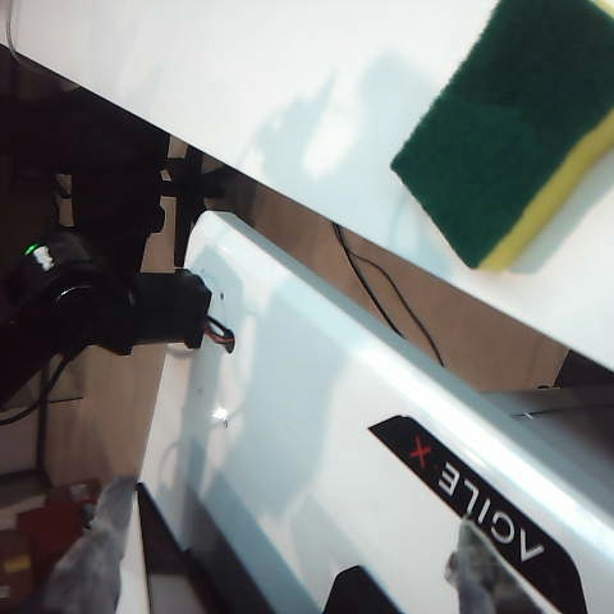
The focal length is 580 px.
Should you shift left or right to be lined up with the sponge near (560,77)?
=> Right.
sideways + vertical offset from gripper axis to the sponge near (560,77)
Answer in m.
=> 0.084 meters to the right, 0.041 meters up.
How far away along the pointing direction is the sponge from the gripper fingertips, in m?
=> 0.164 meters.
